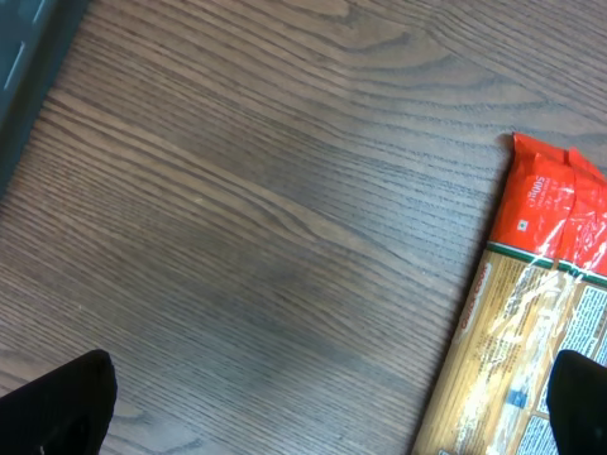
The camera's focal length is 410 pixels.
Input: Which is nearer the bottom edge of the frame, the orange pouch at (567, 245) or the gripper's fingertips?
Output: The gripper's fingertips.
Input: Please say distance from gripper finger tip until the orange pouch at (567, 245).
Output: 7.3 in.
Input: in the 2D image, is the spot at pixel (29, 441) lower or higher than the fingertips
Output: Lower.
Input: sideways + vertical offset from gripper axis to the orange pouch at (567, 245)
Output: Right: 5.2 in / down: 1.3 in.
